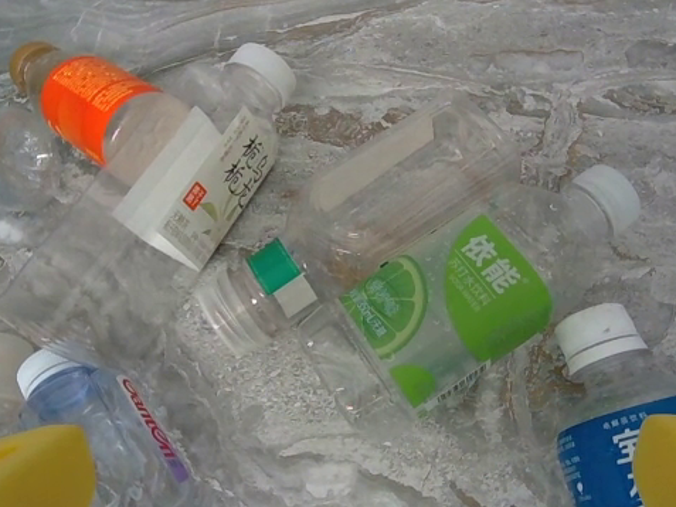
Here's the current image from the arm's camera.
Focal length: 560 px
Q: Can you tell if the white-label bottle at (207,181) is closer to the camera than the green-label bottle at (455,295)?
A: no
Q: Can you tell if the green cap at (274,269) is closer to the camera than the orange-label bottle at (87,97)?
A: yes
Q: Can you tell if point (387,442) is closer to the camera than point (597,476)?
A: no
